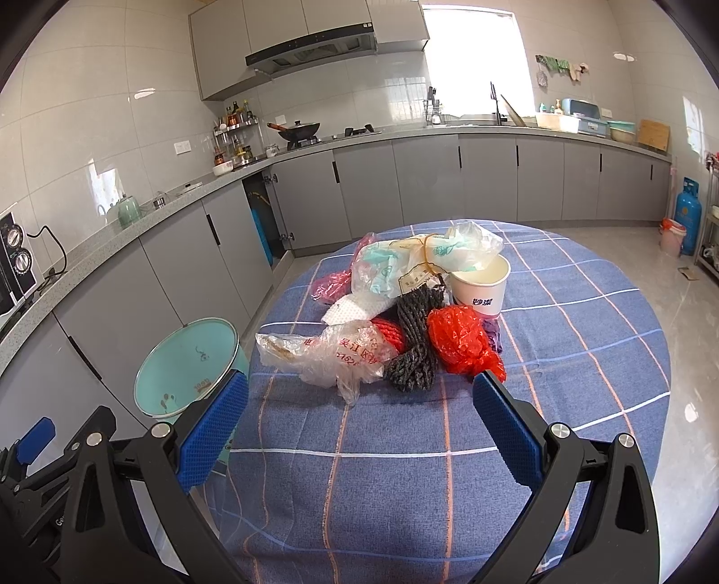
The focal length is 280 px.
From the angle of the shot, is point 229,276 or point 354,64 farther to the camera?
point 354,64

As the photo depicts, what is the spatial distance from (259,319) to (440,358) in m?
1.32

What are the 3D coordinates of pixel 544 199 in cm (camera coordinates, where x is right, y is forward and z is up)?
(137.5, 163.5, 71.6)

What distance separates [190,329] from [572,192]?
2407mm

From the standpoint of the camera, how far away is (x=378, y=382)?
0.27m

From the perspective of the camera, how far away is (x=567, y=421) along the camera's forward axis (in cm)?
18.0

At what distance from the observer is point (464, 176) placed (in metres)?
1.63

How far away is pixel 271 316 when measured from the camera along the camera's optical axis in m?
0.40

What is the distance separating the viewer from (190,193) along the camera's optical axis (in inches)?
35.39

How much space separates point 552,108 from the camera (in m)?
1.56

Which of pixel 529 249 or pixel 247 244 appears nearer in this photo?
pixel 529 249

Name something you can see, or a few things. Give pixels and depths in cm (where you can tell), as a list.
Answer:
- red plastic bag (461,339): 23.0 cm
- white paper cup (481,285): 25.2 cm
- blue gas cylinder (685,216)
- pink bag (330,283): 36.4 cm
- blue checked tablecloth (584,342): 24.4 cm
- clear plastic bag (333,355)

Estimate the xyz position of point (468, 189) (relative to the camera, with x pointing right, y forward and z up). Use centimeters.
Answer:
(73.4, 168.3, 72.0)

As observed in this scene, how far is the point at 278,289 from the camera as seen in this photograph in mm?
1715

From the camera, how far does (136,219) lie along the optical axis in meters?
1.03

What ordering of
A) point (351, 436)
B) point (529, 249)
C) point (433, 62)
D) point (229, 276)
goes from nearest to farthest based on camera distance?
1. point (351, 436)
2. point (529, 249)
3. point (229, 276)
4. point (433, 62)

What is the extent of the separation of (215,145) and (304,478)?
2431 millimetres

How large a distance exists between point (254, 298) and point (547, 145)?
2165mm
